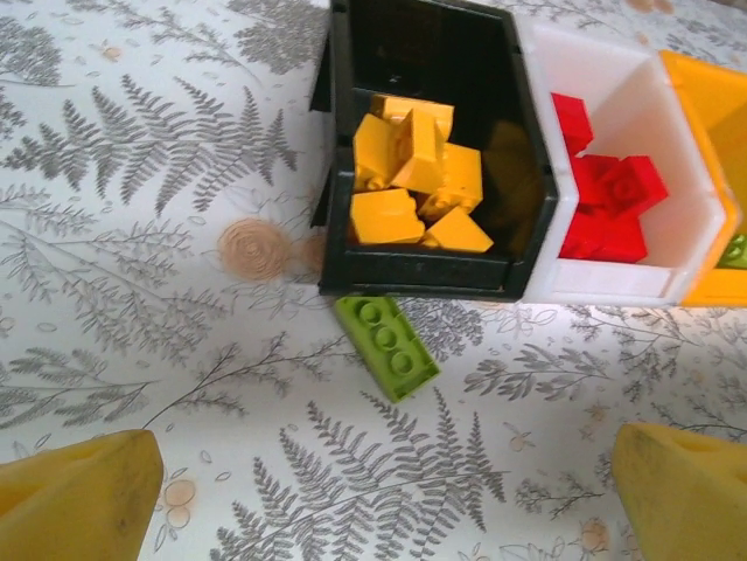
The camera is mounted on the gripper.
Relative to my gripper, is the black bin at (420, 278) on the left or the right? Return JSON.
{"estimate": "right"}
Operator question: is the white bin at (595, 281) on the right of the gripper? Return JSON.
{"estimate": true}
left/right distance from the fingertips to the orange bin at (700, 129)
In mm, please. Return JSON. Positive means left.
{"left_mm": -213}
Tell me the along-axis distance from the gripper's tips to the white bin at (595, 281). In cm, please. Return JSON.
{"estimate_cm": 18.0}
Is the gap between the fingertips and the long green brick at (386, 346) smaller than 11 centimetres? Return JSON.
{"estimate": false}
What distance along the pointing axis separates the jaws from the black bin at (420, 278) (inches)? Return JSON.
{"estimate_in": 6.0}
